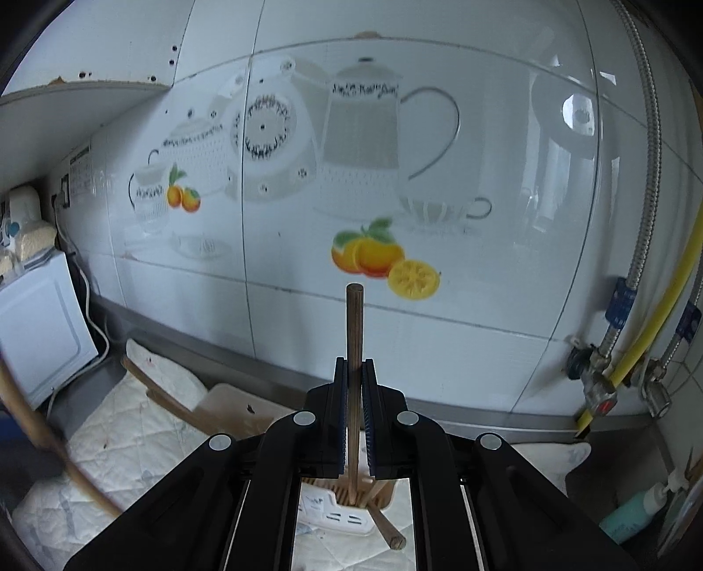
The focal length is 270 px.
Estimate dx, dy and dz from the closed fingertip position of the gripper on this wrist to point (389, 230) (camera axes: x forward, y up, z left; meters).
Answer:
(0.094, 0.094, -0.032)

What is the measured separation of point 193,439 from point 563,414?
1.703 ft

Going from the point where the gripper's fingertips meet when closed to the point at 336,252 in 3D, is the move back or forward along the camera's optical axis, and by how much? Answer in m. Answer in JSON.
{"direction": "forward", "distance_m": 0.115}

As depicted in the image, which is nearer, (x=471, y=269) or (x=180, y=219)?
(x=471, y=269)

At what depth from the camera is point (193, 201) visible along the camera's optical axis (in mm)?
259

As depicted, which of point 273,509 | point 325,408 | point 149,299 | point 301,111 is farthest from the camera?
point 149,299

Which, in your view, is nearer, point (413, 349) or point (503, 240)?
point (503, 240)

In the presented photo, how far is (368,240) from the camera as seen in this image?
232 millimetres

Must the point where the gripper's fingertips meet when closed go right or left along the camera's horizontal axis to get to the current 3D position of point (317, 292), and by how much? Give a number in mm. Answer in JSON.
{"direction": "left", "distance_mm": 34}

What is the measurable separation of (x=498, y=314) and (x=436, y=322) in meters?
0.060

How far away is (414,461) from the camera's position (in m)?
0.063

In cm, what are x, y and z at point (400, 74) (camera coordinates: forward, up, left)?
(16.1, 18.1, -4.0)

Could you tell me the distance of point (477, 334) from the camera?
240 mm

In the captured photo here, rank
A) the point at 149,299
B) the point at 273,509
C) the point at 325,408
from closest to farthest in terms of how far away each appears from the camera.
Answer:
the point at 273,509
the point at 325,408
the point at 149,299

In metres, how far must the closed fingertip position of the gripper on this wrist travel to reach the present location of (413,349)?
0.152

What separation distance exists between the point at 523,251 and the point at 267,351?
30.2cm

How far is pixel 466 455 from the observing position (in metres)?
0.067

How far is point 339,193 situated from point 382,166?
0.044 meters

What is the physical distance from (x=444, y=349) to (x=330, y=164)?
0.205m

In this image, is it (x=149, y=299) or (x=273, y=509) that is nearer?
(x=273, y=509)

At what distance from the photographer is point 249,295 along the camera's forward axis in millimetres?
293

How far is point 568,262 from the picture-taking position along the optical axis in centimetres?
18.5

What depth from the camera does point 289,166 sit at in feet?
0.719

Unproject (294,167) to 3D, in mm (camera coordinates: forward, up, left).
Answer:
(218, 117, 51)

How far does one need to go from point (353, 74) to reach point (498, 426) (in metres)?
0.392

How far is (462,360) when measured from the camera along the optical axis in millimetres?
257

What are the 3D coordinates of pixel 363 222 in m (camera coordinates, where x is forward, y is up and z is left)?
(0.225, 0.066, -0.011)
